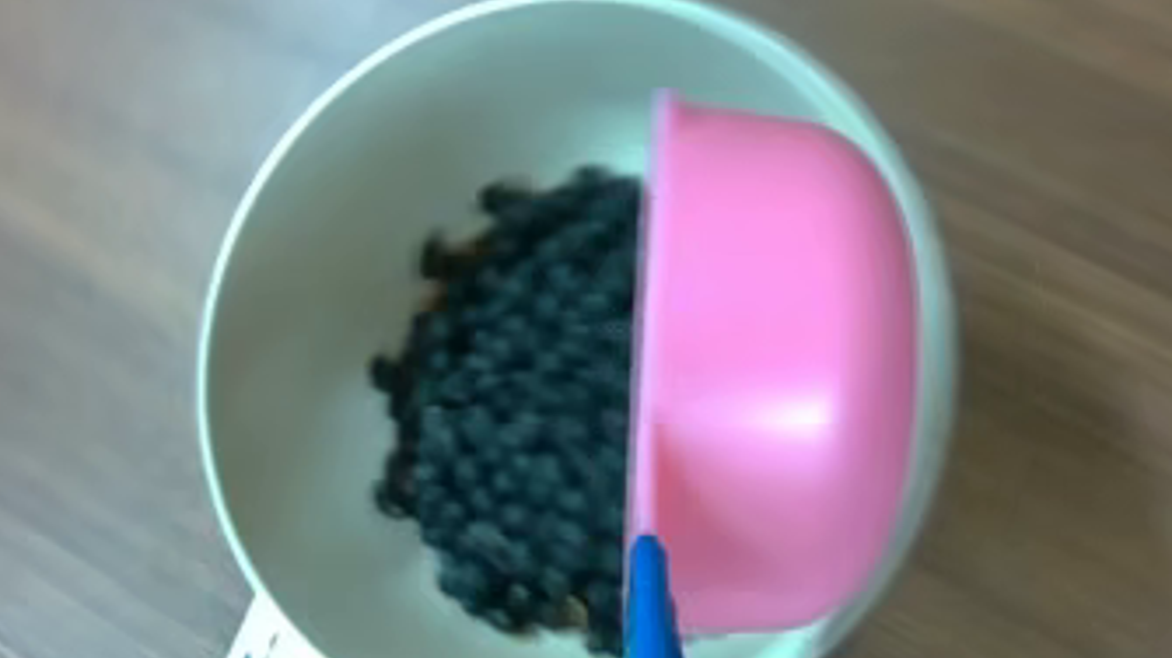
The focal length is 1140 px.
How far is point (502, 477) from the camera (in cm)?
28.8
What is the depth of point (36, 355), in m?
0.393
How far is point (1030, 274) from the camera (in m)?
0.328
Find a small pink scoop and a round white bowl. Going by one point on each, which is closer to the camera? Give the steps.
Small pink scoop: pixel (774, 414), depth ~ 12.6 cm
Round white bowl: pixel (502, 96), depth ~ 28.8 cm
Compare the depths: 12.6 < 28.8
Closer to the camera: small pink scoop
